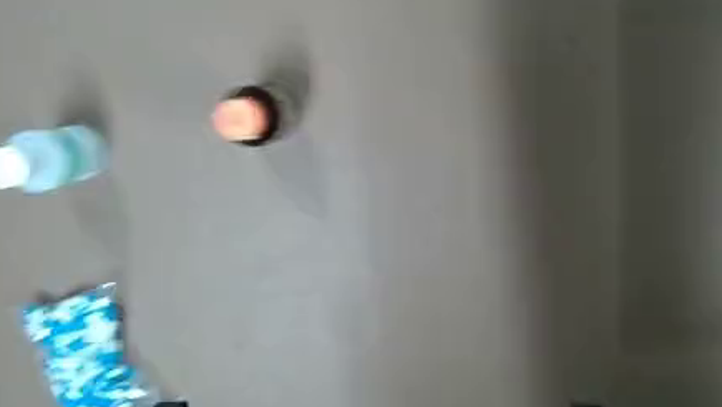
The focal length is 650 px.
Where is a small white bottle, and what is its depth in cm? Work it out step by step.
Position in the image: (40, 161)
Endpoints: (38, 129), (46, 192)
Apparent size = sqrt((46 - 38)^2 + (192 - 129)^2) = 64 px
True size: about 4.8 cm
Depth = focal length * true size / apparent size = 650 * 4.8 / 64 = 48.8 cm
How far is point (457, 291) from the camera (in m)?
0.56
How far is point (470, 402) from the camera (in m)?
0.58
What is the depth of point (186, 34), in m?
0.53
